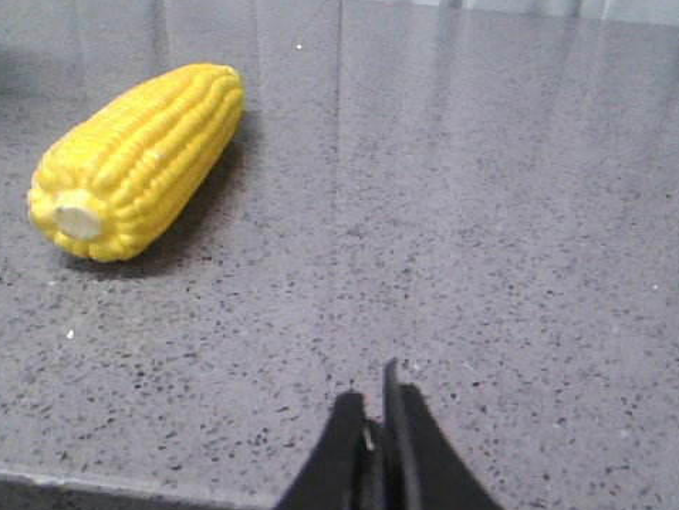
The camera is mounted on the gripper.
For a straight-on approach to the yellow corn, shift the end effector 95 mm left and 6 mm up.
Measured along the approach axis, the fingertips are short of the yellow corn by 149 mm.
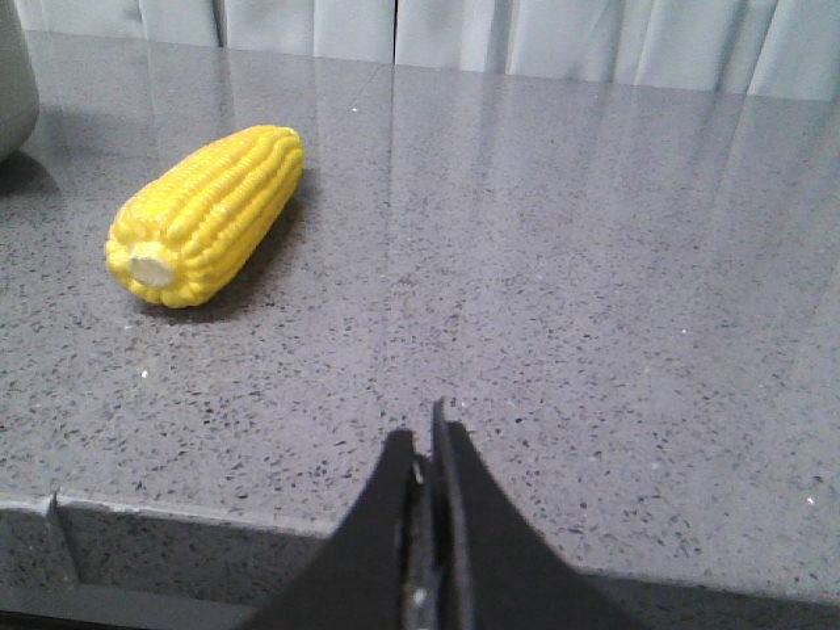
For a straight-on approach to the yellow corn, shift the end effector 96 mm left and 5 mm up.
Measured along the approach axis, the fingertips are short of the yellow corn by 148 mm.
